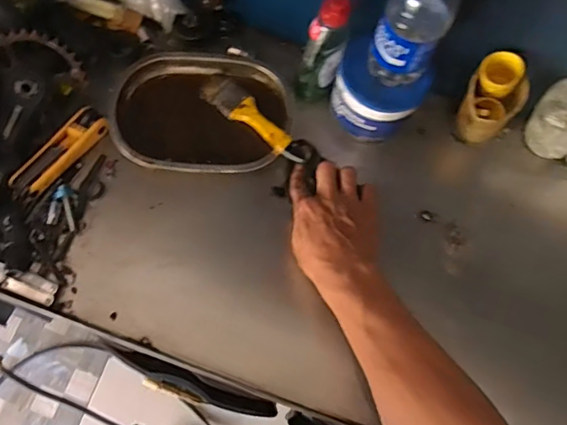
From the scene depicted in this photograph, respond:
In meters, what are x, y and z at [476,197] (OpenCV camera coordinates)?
(0.254, -0.020, 0.692)

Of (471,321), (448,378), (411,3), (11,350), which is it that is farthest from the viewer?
(11,350)

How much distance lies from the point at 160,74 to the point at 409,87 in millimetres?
302

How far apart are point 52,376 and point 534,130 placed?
1235 millimetres

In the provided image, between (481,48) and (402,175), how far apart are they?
0.579 ft

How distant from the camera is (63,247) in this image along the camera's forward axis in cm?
57.6

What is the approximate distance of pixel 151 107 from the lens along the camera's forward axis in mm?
646

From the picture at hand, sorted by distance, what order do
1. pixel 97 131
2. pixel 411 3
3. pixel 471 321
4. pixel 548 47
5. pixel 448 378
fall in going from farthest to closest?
pixel 471 321 > pixel 97 131 > pixel 548 47 > pixel 411 3 > pixel 448 378

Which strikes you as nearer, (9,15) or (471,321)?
(9,15)

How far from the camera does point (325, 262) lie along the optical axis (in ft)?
1.646

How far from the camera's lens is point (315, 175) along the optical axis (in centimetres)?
57.9

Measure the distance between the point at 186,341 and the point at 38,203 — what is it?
0.775 ft

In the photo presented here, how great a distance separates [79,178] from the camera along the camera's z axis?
598mm

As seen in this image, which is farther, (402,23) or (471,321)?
(471,321)

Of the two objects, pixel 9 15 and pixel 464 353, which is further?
pixel 464 353

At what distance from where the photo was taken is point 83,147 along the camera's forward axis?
1.970 ft

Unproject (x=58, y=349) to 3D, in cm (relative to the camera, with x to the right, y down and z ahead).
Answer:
(-59.2, 35.9, 132.8)

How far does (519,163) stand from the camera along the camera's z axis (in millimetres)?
666

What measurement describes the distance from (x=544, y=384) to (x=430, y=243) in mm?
210

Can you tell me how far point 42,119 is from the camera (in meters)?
0.615

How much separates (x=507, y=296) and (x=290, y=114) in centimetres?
35.4

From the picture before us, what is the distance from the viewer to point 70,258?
1.889ft

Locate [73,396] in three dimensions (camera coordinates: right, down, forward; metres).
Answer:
(-0.537, 0.469, 1.298)
